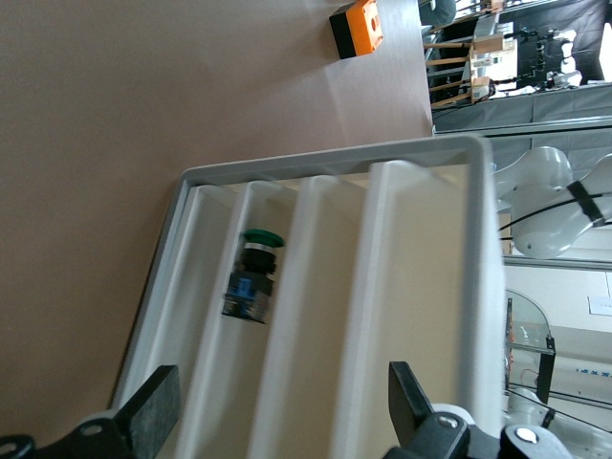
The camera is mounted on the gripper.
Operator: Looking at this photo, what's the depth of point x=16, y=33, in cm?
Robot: 26.4 cm
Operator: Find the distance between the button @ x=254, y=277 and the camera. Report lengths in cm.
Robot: 31.8 cm
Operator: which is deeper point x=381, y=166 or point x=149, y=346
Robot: point x=149, y=346
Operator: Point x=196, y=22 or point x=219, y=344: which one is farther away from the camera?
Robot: point x=196, y=22
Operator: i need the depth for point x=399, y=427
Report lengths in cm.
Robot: 13.1 cm
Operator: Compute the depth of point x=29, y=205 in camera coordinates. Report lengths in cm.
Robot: 27.3 cm
